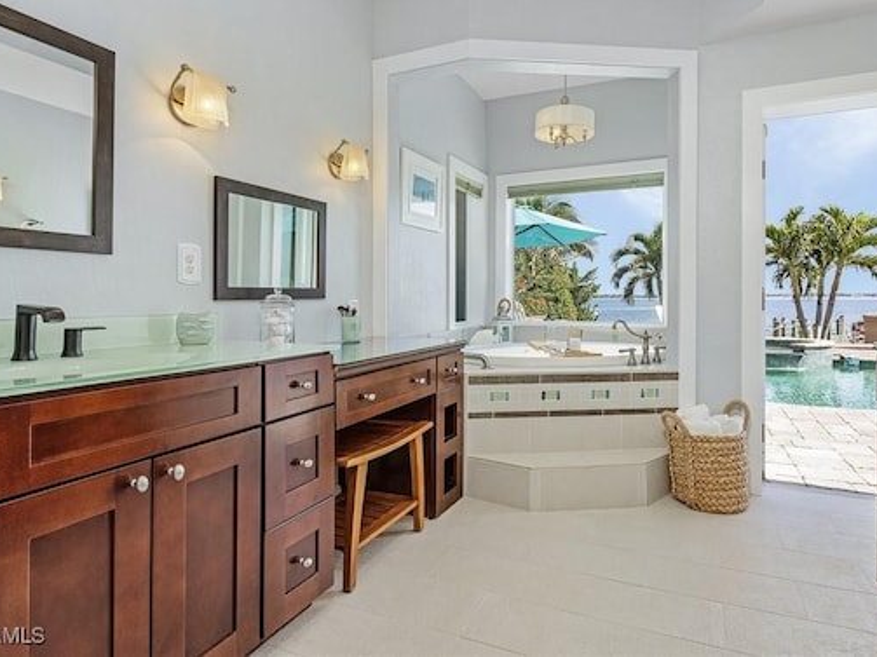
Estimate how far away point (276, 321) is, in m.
2.439
